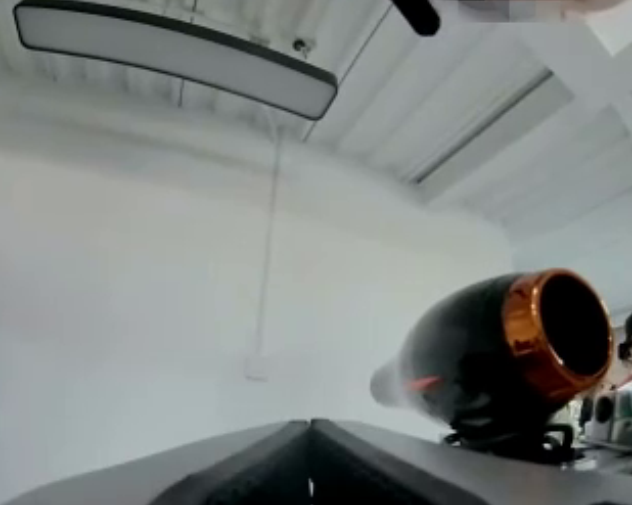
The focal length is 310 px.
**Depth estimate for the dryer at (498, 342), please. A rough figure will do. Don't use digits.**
fourteen centimetres

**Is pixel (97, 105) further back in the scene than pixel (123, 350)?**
yes

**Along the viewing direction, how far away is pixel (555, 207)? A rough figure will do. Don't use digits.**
two hundred seventeen centimetres

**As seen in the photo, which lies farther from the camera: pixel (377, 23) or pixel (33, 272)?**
pixel (377, 23)

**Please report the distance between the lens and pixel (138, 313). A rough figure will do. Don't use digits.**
one hundred nine centimetres

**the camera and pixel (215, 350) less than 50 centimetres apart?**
no

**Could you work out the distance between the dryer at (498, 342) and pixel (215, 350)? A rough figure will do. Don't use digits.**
one hundred nineteen centimetres

